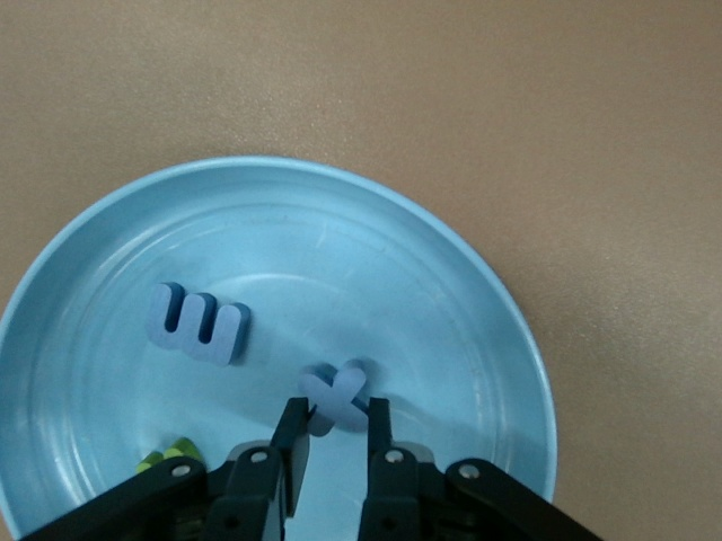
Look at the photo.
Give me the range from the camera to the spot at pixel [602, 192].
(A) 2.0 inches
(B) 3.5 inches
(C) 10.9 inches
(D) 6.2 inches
(D)
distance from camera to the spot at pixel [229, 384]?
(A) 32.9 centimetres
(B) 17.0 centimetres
(B)
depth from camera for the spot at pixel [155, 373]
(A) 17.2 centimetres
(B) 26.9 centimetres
(A)
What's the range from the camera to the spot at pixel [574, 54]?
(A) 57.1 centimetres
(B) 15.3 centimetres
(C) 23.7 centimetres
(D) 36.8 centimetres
(B)
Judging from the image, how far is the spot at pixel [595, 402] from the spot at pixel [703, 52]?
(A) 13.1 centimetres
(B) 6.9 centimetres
(A)
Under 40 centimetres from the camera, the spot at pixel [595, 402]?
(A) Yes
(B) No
(A)
